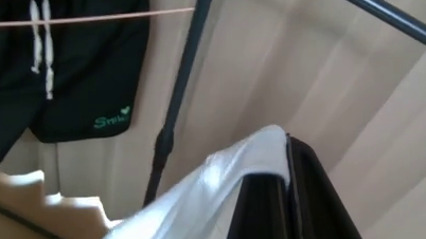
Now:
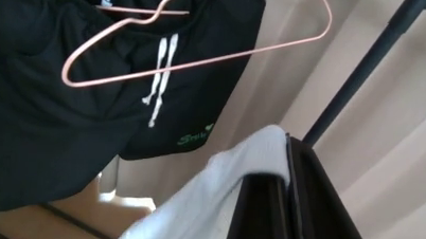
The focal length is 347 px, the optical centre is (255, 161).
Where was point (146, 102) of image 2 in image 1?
[35, 70]
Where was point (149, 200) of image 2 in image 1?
[97, 199]
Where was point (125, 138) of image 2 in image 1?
[28, 112]
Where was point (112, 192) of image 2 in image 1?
[58, 193]
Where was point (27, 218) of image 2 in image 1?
out of view
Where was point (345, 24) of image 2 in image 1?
[232, 0]
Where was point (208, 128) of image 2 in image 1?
[124, 111]
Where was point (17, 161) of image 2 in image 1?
out of view
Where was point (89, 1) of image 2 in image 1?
out of view
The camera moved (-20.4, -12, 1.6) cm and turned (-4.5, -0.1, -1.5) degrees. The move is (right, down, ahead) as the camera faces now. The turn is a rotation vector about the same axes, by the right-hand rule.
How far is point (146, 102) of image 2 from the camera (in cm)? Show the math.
Same point in image 1: (35, 70)
Lens distortion: small
Corrected for the turn = (35, 70) rotated by (4.5, 0.1, 1.5) degrees = (33, 34)
Disparity in x = 33 − 146 = -113 px
Pixels from centre = 33 − 255 = -222 px
Depth = (focal length × move right − pixels from centre × move ahead) / disparity = (347 × (-20.4) − (-222) × 1.6) / (-113) = (-7078.8 − (-355.2)) / (-113) = -6723.6 / (-113) = 59.5 cm
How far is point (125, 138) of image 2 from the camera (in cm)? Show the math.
Same point in image 1: (28, 112)
Lens distortion: small
Corrected for the turn = (28, 112) rotated by (4.5, 0.1, 1.5) degrees = (27, 78)
Disparity in x = 27 − 125 = -98 px
Pixels from centre = 27 − 255 = -228 px
Depth = (focal length × move right − pixels from centre × move ahead) / disparity = (347 × (-20.4) − (-228) × 1.6) / (-98) = (-7078.8 − (-364.8)) / (-98) = -6714 / (-98) = 68.5 cm
